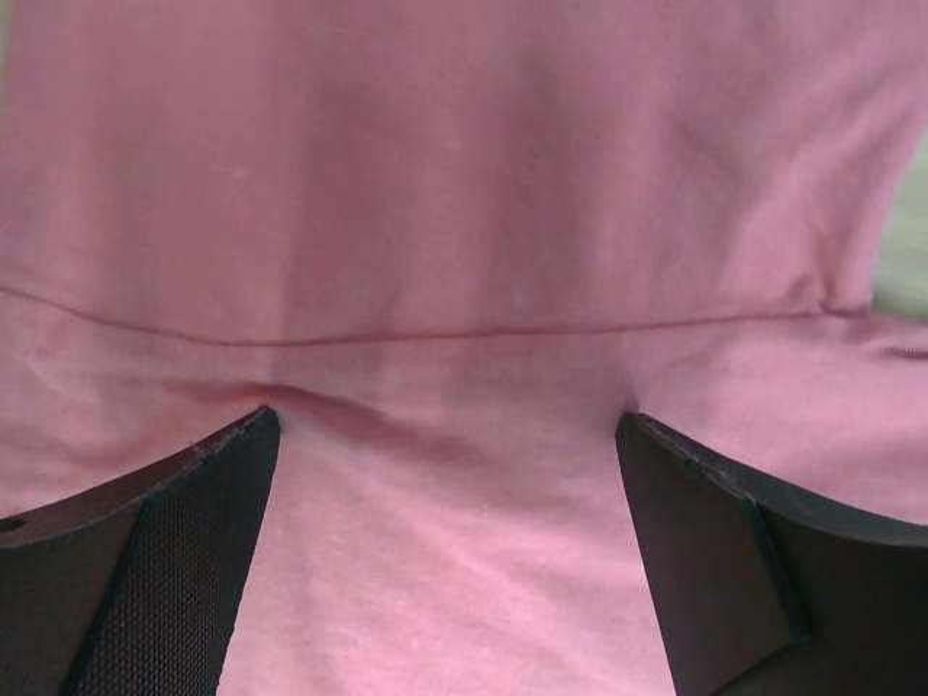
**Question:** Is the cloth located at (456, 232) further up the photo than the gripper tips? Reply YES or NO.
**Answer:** YES

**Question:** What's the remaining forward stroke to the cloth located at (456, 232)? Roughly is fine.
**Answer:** About 0.03 meters

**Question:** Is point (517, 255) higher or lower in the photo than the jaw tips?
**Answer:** Higher

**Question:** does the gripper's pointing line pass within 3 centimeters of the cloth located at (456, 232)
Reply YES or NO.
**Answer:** NO

